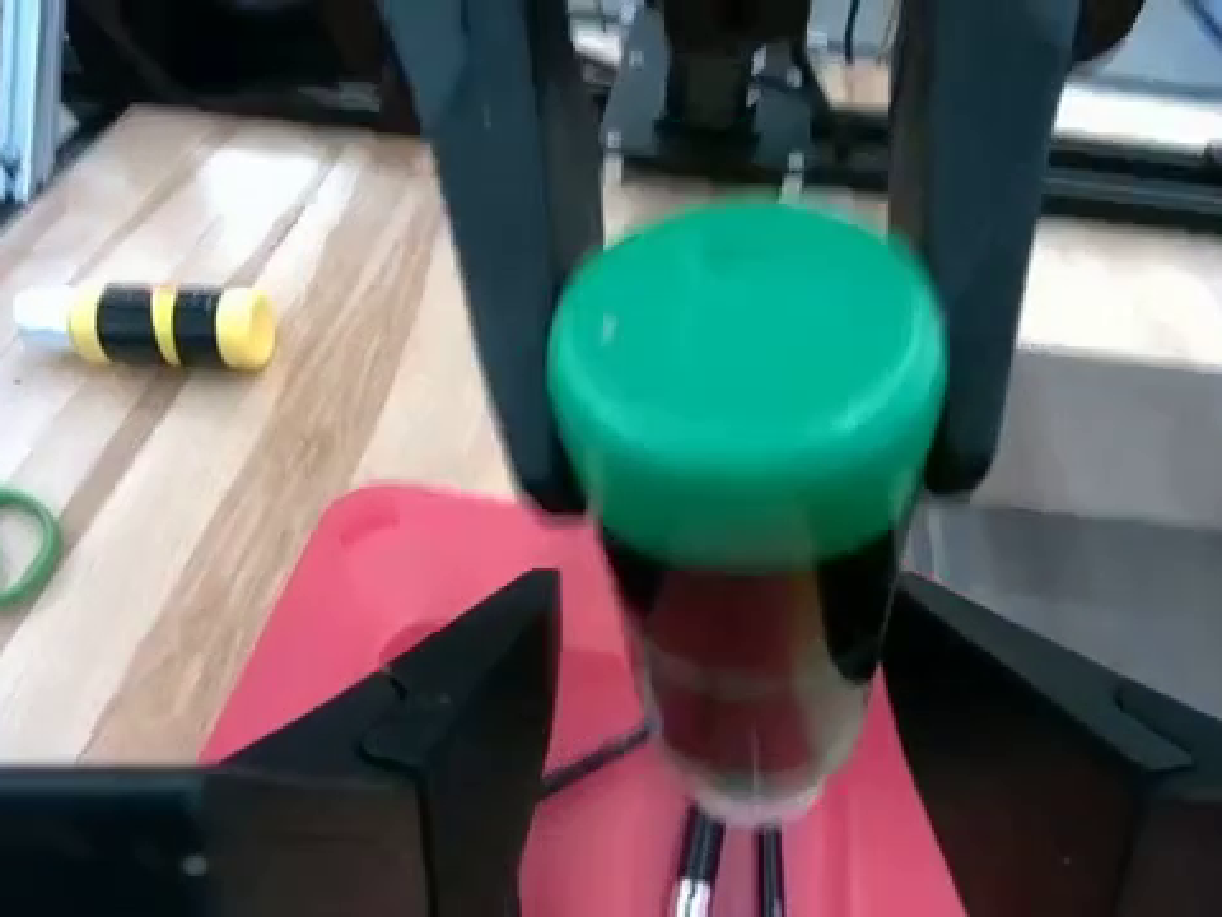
the yellow paint bottle at (120, 322) breadth: 3.3 cm
the yellow paint bottle at (120, 322) estimated length: 10.9 cm
